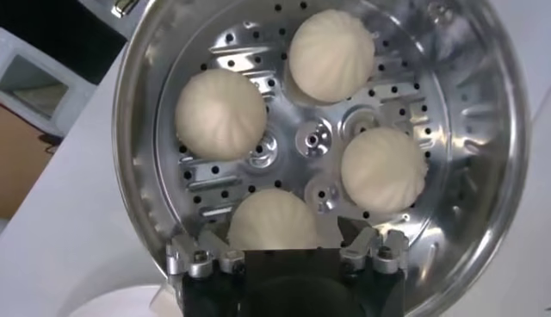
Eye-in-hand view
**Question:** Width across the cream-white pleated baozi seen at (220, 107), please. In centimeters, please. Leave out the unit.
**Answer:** 6.8

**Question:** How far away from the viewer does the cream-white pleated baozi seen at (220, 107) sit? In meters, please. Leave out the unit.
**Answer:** 0.204

